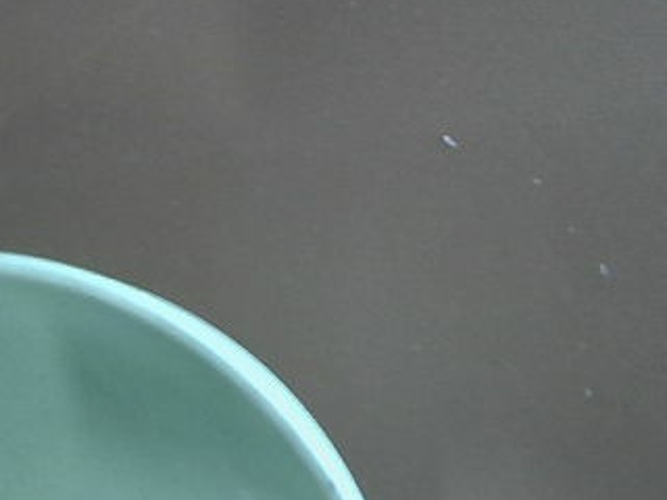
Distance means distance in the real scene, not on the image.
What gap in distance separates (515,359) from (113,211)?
0.093m

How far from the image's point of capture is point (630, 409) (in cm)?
19.6

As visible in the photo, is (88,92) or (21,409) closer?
(21,409)

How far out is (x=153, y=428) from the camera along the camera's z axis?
0.191 metres

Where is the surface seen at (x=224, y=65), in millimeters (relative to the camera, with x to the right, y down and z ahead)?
(-24, -40, 208)

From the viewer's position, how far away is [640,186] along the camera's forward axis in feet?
0.633

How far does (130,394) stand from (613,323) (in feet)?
0.316

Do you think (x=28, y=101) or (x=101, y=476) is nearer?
(x=101, y=476)

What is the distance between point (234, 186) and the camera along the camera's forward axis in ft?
0.686

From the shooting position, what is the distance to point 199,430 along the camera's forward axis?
19.1 cm

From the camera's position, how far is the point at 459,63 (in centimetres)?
19.8

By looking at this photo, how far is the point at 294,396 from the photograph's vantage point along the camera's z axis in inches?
8.19

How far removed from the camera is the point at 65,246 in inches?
8.57

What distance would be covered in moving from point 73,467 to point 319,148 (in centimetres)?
8.1

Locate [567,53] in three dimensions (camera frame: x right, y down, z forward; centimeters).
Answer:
(4.8, -4.0, 19.4)

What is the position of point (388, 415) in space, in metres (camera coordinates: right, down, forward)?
(0.011, 0.034, 0.205)

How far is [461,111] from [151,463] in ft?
0.309

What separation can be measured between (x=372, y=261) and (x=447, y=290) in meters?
0.017

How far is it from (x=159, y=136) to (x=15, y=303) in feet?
0.167

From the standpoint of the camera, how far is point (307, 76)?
0.205m

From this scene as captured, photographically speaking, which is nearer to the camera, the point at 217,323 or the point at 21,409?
the point at 21,409
